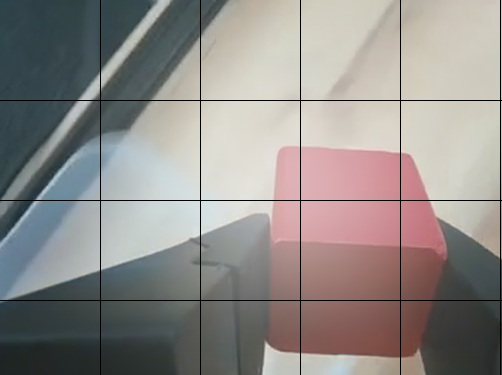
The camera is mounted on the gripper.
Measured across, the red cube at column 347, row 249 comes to three centimetres.
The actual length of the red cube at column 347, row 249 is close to four centimetres.
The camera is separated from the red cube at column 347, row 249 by eight centimetres.
